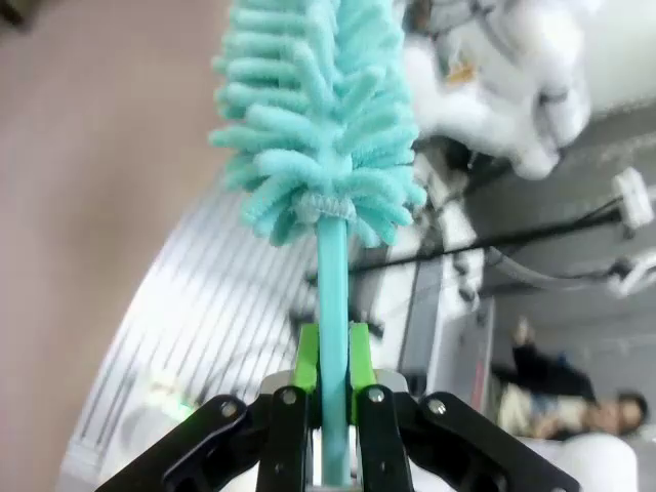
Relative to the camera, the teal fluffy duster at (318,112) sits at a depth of 0.11 meters.
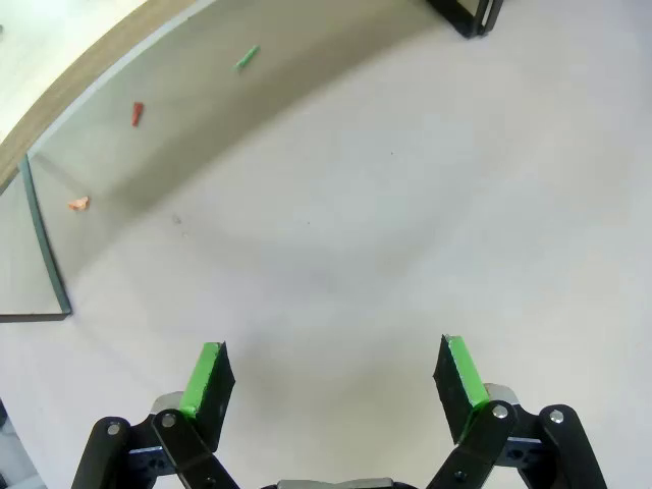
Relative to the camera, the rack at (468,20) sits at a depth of 0.23 meters.
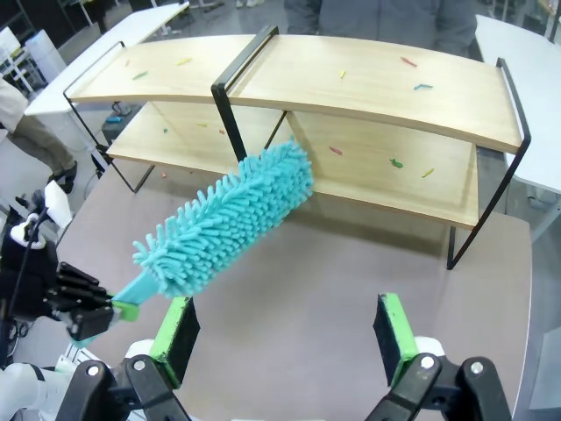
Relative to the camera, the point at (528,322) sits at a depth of 0.47 meters.
